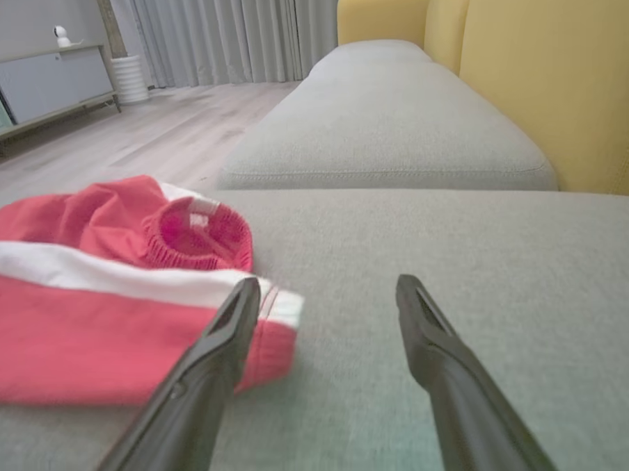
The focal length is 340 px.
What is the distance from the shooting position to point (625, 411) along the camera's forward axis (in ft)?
0.459

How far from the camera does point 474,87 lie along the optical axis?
1.105 m

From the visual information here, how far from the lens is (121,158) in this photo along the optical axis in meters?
1.815

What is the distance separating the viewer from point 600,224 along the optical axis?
279mm

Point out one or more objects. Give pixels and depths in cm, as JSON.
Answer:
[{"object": "small white tag", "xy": [202, 219], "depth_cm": 23.6}]

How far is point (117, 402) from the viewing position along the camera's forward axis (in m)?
0.155

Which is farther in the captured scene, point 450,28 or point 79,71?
point 79,71

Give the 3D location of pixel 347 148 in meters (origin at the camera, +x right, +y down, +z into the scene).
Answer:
(0.053, -0.138, 0.557)

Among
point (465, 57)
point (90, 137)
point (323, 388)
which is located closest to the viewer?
point (323, 388)

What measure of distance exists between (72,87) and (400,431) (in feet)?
9.729

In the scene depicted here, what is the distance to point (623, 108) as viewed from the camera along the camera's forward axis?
0.426 m

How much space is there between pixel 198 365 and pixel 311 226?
22.4cm

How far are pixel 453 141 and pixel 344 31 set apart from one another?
92.00 inches

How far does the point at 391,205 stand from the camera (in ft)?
1.075

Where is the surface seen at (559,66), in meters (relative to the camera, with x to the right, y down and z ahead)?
(0.408, -0.283, 0.570)

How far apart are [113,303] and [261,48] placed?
3720 millimetres

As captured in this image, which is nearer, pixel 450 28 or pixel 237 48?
pixel 450 28

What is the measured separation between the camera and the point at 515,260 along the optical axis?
9.27 inches
